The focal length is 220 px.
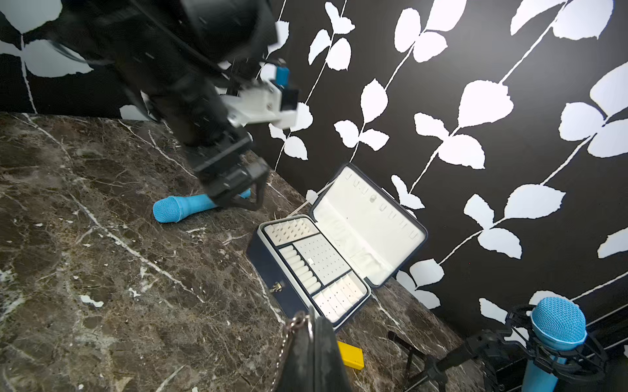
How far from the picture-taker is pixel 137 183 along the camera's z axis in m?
0.464

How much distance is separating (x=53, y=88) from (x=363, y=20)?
29.75 inches

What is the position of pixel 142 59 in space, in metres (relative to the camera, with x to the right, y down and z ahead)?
(-0.113, -0.089, 0.147)

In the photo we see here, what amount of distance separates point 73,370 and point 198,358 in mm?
126

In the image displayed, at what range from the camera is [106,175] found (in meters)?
0.443

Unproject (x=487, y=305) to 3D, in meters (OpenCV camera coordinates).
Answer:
(0.458, 0.252, 0.569)

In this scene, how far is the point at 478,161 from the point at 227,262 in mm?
598

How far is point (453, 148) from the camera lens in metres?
0.537

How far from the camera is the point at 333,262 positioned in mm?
471

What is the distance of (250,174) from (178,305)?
25.4 cm

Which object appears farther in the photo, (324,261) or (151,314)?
(324,261)

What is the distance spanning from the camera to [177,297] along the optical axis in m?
0.344

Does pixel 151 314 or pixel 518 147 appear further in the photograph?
pixel 518 147

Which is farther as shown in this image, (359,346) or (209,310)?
(359,346)

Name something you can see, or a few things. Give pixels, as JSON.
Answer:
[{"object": "chain", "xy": [289, 334]}]

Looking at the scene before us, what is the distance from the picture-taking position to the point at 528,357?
29.3 centimetres

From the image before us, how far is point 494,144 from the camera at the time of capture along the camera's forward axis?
49.6 centimetres

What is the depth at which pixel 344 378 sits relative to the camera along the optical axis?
61 mm
